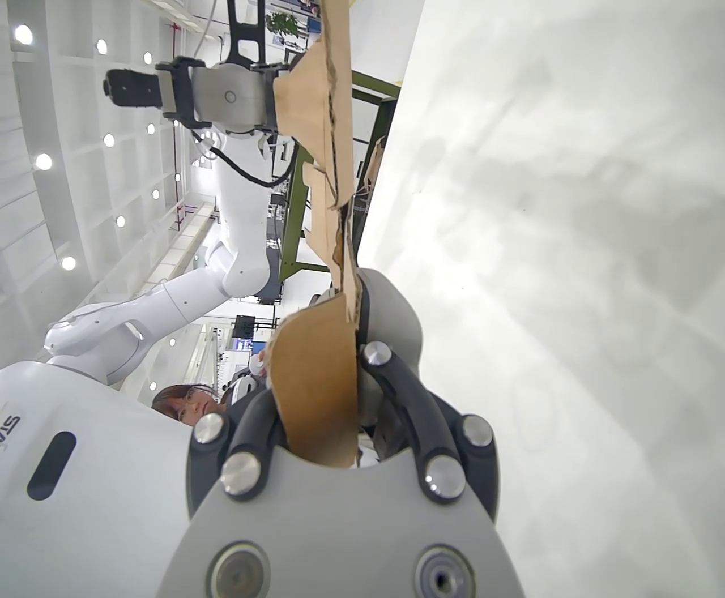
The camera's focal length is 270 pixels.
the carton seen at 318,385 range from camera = 0.09 metres
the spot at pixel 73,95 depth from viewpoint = 3.52 metres
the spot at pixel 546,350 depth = 0.23 metres
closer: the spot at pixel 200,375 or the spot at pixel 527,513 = the spot at pixel 527,513
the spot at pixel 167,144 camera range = 5.92 metres
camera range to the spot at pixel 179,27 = 5.29 metres
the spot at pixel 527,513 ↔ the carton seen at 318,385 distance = 0.29 metres
